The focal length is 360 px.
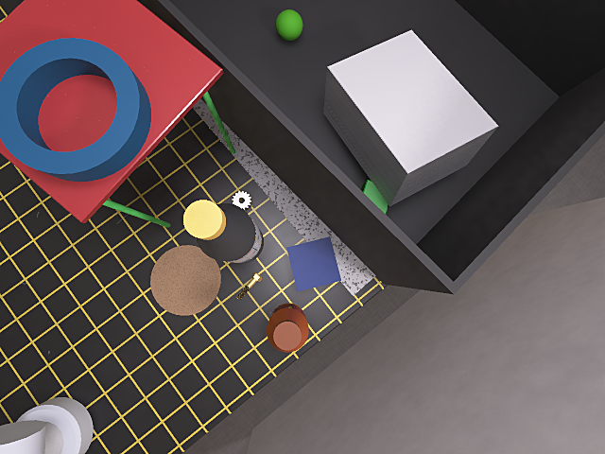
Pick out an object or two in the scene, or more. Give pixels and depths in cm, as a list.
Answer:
- box (404,115): 41.3 cm
- gear (240,198): 50.1 cm
- bottle (287,327): 38.7 cm

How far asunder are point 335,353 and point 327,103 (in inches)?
40.22

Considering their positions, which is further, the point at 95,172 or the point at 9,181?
the point at 9,181

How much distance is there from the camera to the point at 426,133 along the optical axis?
40.4cm

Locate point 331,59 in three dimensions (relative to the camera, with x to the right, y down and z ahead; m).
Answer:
(0.043, -0.253, 0.543)

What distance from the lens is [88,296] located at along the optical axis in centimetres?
49.4

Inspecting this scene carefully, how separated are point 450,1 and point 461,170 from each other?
270mm

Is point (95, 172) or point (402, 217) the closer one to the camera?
point (95, 172)

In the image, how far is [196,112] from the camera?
529 millimetres

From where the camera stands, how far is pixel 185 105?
30.6 cm

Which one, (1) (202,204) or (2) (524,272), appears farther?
(2) (524,272)

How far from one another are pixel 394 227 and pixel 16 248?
514mm

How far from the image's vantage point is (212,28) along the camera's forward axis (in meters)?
0.543

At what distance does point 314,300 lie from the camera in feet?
1.649

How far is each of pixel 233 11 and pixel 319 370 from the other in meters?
1.130

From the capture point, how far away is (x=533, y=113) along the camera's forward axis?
1.781 ft

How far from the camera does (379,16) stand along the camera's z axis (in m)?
0.554

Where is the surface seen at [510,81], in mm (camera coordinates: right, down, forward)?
(317, -220, 548)
